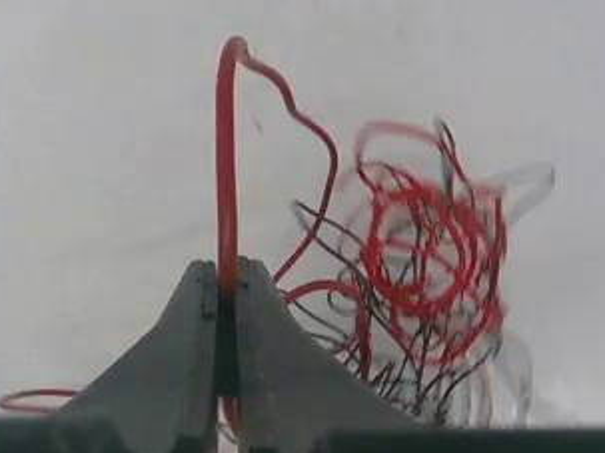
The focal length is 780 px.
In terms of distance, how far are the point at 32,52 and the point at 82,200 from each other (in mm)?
114

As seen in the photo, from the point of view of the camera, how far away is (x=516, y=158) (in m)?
0.460

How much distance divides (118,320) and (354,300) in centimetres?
13.6

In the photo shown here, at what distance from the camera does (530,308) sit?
437 millimetres

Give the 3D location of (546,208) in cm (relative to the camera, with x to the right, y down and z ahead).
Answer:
(13.5, -1.1, 45.1)

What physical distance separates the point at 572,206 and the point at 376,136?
0.382 ft

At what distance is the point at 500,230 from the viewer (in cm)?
44.9

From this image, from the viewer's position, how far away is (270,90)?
0.482 metres

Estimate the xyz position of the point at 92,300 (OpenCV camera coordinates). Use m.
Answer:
(-0.125, 0.043, 0.454)

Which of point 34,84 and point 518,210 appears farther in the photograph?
point 34,84

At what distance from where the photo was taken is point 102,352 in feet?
1.462

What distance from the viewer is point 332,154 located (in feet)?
1.532

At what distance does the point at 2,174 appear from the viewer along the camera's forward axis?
18.85 inches

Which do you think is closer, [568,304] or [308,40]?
[568,304]

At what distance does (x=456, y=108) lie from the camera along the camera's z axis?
1.545 feet

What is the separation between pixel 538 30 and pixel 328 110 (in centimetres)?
13.7

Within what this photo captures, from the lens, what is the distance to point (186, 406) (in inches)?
3.19

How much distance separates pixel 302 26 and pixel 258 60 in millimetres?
37

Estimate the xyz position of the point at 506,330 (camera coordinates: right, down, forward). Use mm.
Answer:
(108, 55, 435)

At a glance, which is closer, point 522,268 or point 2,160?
point 522,268

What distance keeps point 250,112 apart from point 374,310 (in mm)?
142
